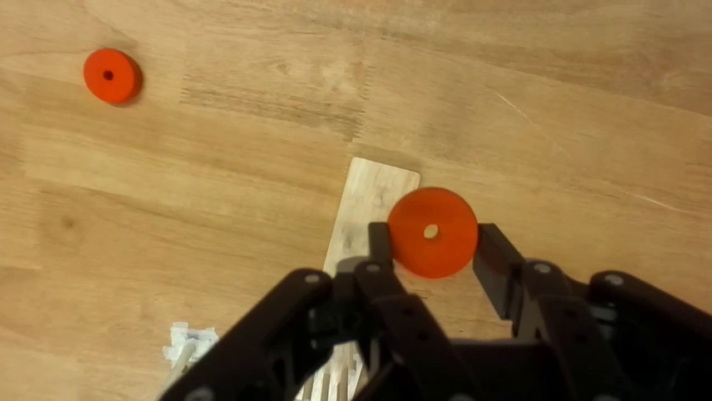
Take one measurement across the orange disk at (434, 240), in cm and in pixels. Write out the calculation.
Actual span ≈ 3.6 cm
Endpoints: (426, 188), (441, 277)
Apparent span = √((441 − 426)² + (277 − 188)²) = 90 px
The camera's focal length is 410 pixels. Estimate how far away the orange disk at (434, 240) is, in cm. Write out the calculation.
Depth = focal length × actual span / apparent span = 410 × 3.6 / 90 = 16.4 cm
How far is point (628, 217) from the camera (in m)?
0.330
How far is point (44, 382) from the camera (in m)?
0.356
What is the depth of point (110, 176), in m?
0.314
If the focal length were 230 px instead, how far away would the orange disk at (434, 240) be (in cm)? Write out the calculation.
Depth = focal length × actual span / apparent span = 230 × 3.6 / 90 = 9.2 cm
